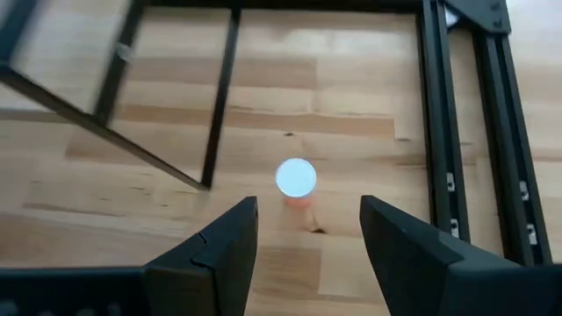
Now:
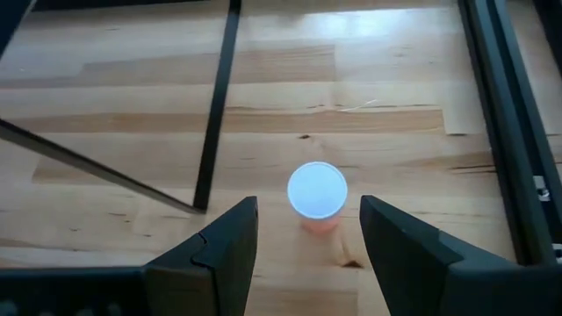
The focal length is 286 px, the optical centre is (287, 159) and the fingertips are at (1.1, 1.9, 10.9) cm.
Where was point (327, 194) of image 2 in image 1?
[303, 180]
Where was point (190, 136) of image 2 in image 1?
[198, 127]
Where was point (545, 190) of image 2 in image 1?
[453, 184]
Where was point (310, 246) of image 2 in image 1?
[289, 217]
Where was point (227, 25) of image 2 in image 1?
[229, 35]
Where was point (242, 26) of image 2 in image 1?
[241, 36]
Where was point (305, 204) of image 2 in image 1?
[288, 187]
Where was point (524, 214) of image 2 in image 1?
[438, 199]
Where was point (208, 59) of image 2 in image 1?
[213, 63]
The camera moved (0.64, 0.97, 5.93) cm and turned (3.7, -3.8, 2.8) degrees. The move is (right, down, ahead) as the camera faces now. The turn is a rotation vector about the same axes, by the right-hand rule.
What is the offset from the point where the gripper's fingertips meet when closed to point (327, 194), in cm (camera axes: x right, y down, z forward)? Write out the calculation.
Same point in image 1: (303, 180)
Lens distortion: small
Corrected for the turn = (303, 180) rotated by (-3.7, 3.8, -2.8) degrees = (324, 198)
Disparity in y = 198 − 194 = 4 px, too small to triangulate
Depth by eye ≈ 12.3 cm
Right of the camera = (x − centre x) × depth / focal length = (327 − 287) × 12.3 / 286 = 1.7 cm
Down from the camera = (y − centre y) × depth / focal length = (194 − 159) × 12.3 / 286 = 1.5 cm
From the fingertips = (right, down, depth) − fingertips = (1.7, 1.5, 12.3) − (1.1, 1.9, 10.9) = (0.6, -0.4, 1.4) cm
Between the fingers? maybe
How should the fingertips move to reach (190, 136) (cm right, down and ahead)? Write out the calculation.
Same point in image 1: (198, 127)
Lens distortion: small
Corrected for the turn = (198, 127) rotated by (-3.7, 3.8, -2.8) degrees = (218, 150)
Disparity in x = 218 − 190 = 28 px
Pixels from centre = 218 − 287 = -69 px
Depth = (focal length × move right − pixels from centre × move ahead) / disparity = (286 × 0.64 − (-69) × 5.93) / 28 = (183.04 − (-409.17)) / 28 = 592.21 / 28 = 21.2 cm
Right of the camera = (x − centre x) × depth / focal length = (190 − 287) × 21.2 / 286 = -7.2 cm
Down from the camera = (y − centre y) × depth / focal length = (136 − 159) × 21.2 / 286 = -1.7 cm
From the fingertips = (right, down, depth) − fingertips = (-7.2, -1.7, 21.2) − (1.1, 1.9, 10.9) = (-8.3, -3.6, 10.3) cm
Between the fingers? no
